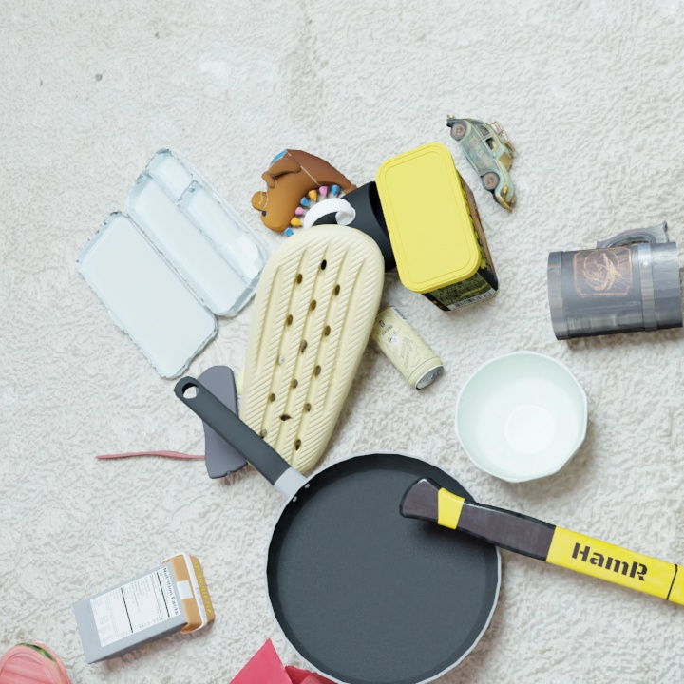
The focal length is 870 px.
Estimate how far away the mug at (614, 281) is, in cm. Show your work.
Edge pixels: (548, 293), (680, 276)
True size across the view ≈ 11.8 cm
Size in pixels = √((680 − 548)² + (293 − 276)²) = 133 px
Distance from the camera = focal length × true size ÷ size in pixels = 870 × 11.8 ÷ 133 = 77.2 cm
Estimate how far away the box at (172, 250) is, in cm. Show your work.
Edge pixels: (226, 201), (113, 322)
True size across the view ≈ 18.1 cm
Size in pixels = √((226 − 113)² + (322 − 201)²) = 166 px
Distance from the camera = focal length × true size ÷ size in pixels = 870 × 18.1 ÷ 166 = 94.9 cm
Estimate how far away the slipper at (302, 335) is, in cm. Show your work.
Edge pixels: (351, 227), (277, 451)
True size across the view ≈ 22.8 cm
Size in pixels = √((351 − 277)² + (451 − 227)²) = 236 px
Distance from the camera = focal length × true size ÷ size in pixels = 870 × 22.8 ÷ 236 = 84.1 cm
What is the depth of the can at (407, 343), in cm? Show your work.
Edge pixels: (377, 314), (434, 381)
True size across the view ≈ 8.5 cm
Size in pixels = √((434 − 377)² + (381 − 314)²) = 88 px
Distance from the camera = focal length × true size ÷ size in pixels = 870 × 8.5 ÷ 88 = 84.0 cm
